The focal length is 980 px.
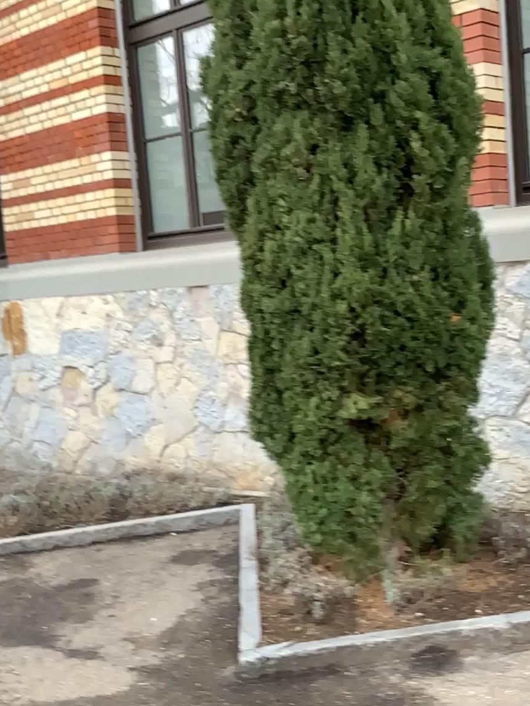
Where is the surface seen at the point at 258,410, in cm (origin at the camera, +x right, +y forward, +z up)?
(-2, 414, -24)

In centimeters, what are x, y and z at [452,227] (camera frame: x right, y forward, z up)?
(74, 384, 50)

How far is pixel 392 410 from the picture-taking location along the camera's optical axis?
3895 mm

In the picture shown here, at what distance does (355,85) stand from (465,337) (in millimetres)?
1109

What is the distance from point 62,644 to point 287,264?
6.13 feet

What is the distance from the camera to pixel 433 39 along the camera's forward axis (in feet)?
12.2

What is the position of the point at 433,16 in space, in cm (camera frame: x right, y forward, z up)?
(66, 373, 131)

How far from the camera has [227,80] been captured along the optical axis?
385cm

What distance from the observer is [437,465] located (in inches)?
158

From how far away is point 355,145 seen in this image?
12.0 ft

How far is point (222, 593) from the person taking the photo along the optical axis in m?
4.57

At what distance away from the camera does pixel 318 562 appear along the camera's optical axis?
4.14 metres

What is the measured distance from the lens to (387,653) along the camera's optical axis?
12.0 ft

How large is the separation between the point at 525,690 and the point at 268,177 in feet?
6.77

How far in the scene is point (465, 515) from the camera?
4156 mm
